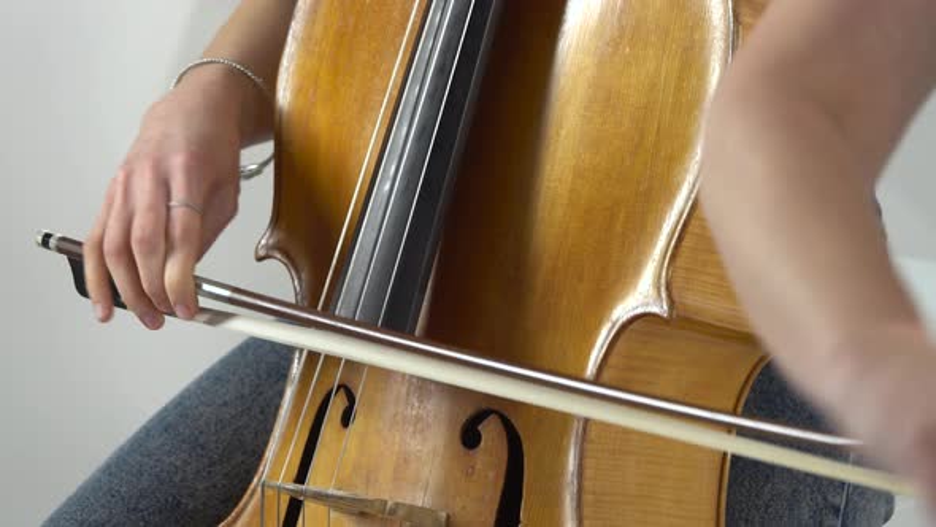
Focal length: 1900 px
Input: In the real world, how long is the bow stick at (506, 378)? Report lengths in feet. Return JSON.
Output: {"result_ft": 2.1}
